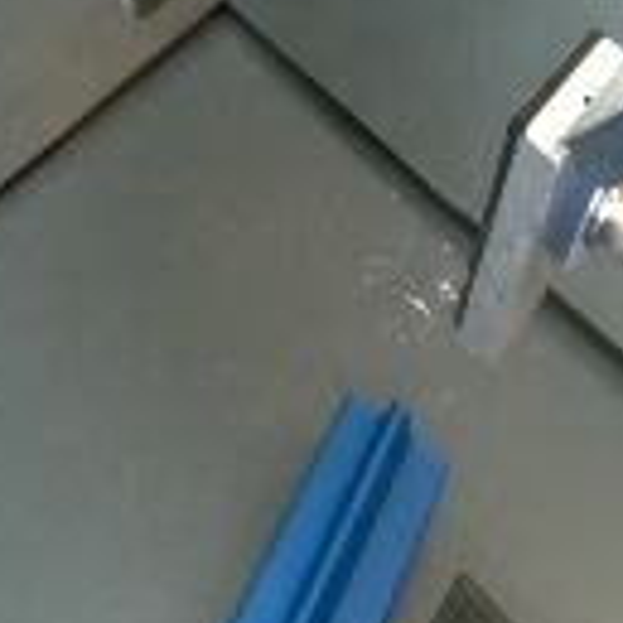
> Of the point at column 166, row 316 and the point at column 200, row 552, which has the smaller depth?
Depth-wise, of the point at column 166, row 316 and the point at column 200, row 552, the nearer is the point at column 200, row 552.
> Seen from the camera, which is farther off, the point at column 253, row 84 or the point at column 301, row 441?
From the camera's viewpoint, the farther of the point at column 253, row 84 and the point at column 301, row 441 is the point at column 253, row 84.
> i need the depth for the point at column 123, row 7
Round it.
Seen from the camera, the point at column 123, row 7 lies at a depth of 39cm.
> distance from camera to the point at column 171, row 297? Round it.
The camera sees the point at column 171, row 297 at a depth of 34cm.
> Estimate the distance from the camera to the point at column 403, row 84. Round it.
Relative to the camera, the point at column 403, row 84 sits at a depth of 37cm.
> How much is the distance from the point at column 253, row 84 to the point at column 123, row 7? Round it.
As the crow flies, the point at column 253, row 84 to the point at column 123, row 7 is 8cm.
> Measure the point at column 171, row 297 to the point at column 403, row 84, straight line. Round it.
Between the point at column 171, row 297 and the point at column 403, row 84, the distance is 14cm.
